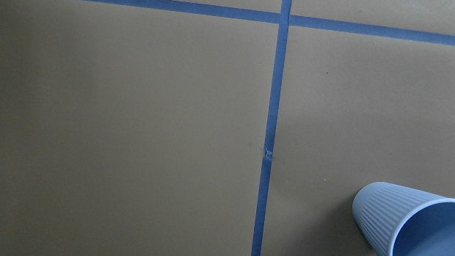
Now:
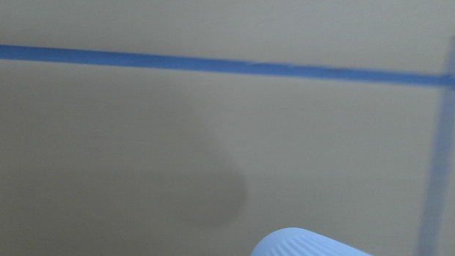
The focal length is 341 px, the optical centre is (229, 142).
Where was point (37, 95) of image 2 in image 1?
[360, 64]
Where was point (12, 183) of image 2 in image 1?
[332, 123]
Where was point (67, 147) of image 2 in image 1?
[372, 102]
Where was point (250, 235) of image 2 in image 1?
out of view
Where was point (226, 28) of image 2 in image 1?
out of view
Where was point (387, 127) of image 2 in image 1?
out of view
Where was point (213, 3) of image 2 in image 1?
out of view
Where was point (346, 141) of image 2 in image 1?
out of view
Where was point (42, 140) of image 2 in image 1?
[357, 95]
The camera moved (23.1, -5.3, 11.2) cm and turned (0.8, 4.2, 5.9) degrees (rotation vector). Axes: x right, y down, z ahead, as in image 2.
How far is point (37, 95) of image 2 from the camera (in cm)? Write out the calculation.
Match in image 1: (360, 64)
Lens distortion: small
With the camera's turn undone = (360, 64) rotated by (-0.8, -4.2, -5.9) degrees = (324, 59)
Shift in x = 324 - 37 = 287 px
Pixels from centre = 324 - 229 = 95 px
Depth = (focal length * move right - pixels from centre * move ahead) / shift = (341 * 23.1 - 95 * 11.2) / 287 = (7877.1 - 1064) / 287 = 6813.1 / 287 = 23.7 cm
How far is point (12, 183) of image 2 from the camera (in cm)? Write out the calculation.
Match in image 1: (332, 123)
Lens distortion: small
With the camera's turn undone = (332, 123) rotated by (-0.8, -4.2, -5.9) degrees = (303, 119)
Shift in x = 303 - 12 = 291 px
Pixels from centre = 303 - 229 = 74 px
Depth = (focal length * move right - pixels from centre * move ahead) / shift = (341 * 23.1 - 74 * 11.2) / 291 = (7877.1 - 828.8) / 291 = 7048.3 / 291 = 24.2 cm
